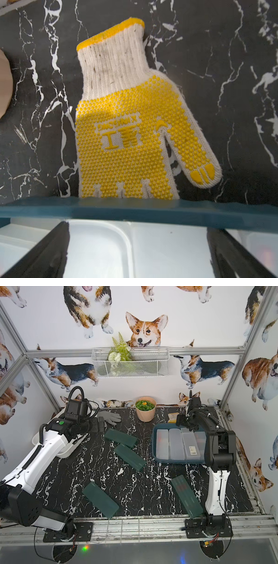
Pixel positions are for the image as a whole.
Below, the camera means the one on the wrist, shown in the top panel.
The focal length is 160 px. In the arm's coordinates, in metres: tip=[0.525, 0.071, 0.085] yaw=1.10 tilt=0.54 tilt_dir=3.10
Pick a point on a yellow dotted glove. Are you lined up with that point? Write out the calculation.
Yellow dotted glove: pixel (131, 134)
Going straight down, the gripper lands at: (153, 199)
Error right in the image: about -0.022 m
Error up in the image: about 0.057 m
Image right, in the arm's axes = (cos(yaw), sin(yaw)) = (cos(1.10), sin(1.10)) = (0.454, 0.891)
Image up, in the arm's axes = (-sin(yaw), cos(yaw)) = (-0.891, 0.454)
Move = error right * image right + error up * image up = -0.022 * (0.454, 0.891) + 0.057 * (-0.891, 0.454) = (-0.061, 0.006) m
New position = tip + move = (0.525, 0.071) + (-0.061, 0.006) = (0.464, 0.077) m
Length of the move = sqrt((-0.061)^2 + 0.006^2) = 0.061 m
Lined up (within 0.02 m)? 0.061 >= 0.02, so no
